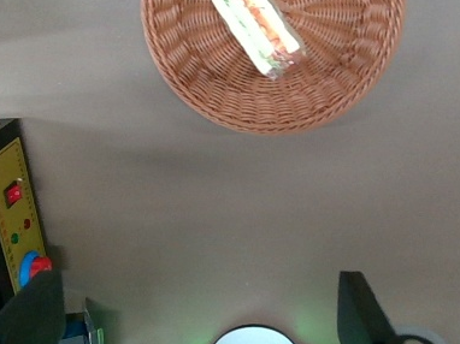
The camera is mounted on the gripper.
To reach the sandwich, how far do I go left or right, up or down, forward or back?
Answer: Right 0.029 meters, up 0.112 meters, forward 0.347 meters.
